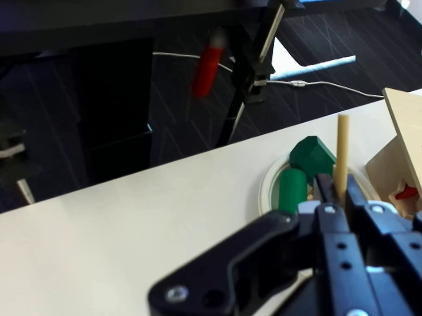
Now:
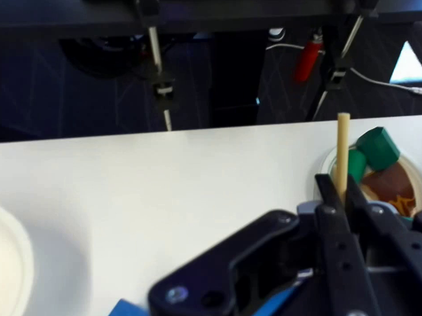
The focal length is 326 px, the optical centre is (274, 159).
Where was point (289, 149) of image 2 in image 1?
[215, 185]
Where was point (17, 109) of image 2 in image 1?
out of view
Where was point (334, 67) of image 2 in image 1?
[254, 75]
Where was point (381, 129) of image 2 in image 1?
[316, 138]
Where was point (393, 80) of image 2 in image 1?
[273, 76]
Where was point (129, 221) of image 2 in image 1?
out of view
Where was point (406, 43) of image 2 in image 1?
[276, 39]
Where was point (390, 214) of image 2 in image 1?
on the gripper
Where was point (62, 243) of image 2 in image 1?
out of view
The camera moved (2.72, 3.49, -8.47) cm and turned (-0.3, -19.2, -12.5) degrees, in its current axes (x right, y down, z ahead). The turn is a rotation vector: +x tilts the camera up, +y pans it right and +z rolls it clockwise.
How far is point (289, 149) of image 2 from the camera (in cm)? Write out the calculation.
Same point in image 1: (215, 185)
Lens distortion: small
Corrected for the turn = (215, 185) rotated by (0.3, 19.2, 12.5) degrees = (320, 182)
Disparity in y = 182 - 149 = 33 px
Pixels from centre = 182 - 159 = 23 px
Depth = (focal length * move down - pixels from centre * move ahead) / disparity = (326 * 3.49 - 23 * (-8.47)) / 33 = (1137.74 - (-194.81)) / 33 = 1332.55 / 33 = 40.4 cm
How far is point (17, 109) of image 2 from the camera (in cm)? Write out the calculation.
Same point in image 1: out of view, so can't triangulate
Depth ~ 120.0 cm
